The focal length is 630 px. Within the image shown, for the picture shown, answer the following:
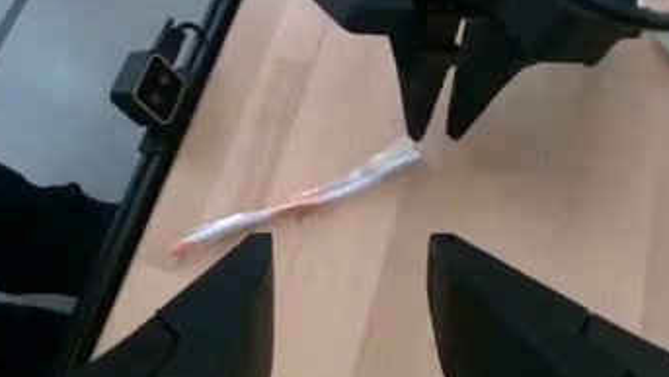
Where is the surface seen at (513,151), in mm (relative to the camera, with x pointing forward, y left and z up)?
(394, -109, 23)

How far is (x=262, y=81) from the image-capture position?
19.37 inches

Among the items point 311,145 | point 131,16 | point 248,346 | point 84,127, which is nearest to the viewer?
point 248,346

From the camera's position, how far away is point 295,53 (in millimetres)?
492

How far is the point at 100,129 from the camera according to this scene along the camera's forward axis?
175.4cm

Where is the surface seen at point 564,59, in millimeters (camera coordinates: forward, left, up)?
(292, -105, 59)

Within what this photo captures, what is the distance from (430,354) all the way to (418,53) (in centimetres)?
16.4

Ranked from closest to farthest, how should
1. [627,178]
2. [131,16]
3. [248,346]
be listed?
[248,346] → [627,178] → [131,16]

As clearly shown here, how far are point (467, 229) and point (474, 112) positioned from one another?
6.9 centimetres

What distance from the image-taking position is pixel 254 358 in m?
0.081

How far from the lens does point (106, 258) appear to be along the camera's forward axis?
46.1cm

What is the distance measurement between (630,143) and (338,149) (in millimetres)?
181

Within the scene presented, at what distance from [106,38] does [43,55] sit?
252 millimetres

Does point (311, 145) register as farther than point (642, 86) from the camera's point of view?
Yes

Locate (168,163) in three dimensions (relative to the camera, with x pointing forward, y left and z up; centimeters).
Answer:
(48.8, 13.0, 2.0)

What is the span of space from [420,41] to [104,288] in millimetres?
283

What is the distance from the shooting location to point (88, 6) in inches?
80.09

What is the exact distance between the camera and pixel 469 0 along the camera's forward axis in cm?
31.6

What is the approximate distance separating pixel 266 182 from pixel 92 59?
166.8 cm

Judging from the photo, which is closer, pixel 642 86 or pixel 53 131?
pixel 642 86

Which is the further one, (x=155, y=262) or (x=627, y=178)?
(x=155, y=262)

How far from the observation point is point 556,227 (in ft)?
1.198

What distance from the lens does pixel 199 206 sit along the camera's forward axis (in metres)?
0.459
